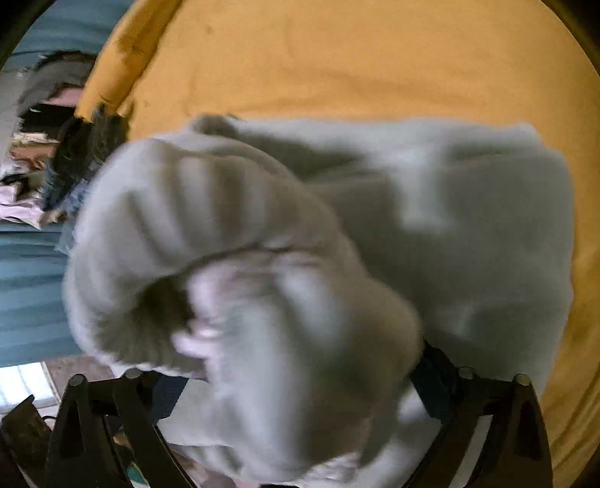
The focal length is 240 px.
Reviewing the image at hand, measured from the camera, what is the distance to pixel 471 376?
6.1 cm

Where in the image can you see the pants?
(209, 233)

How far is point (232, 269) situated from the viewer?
6.8 cm

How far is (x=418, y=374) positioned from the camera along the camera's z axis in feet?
0.272

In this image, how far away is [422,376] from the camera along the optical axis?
79mm

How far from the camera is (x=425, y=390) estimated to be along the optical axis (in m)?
0.074

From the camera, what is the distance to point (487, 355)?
0.081 metres
